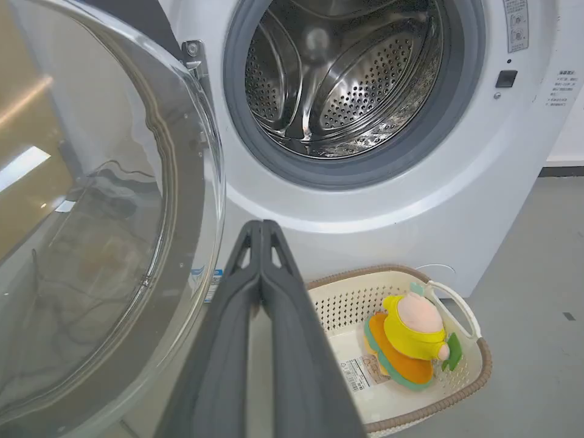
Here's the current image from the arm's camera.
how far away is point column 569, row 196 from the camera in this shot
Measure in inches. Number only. 39.7
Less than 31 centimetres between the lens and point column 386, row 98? no
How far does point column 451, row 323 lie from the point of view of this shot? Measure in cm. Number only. 51.6
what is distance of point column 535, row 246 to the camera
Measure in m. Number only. 0.835
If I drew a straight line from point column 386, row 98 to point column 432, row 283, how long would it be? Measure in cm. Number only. 42.3
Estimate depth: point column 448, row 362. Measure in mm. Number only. 494
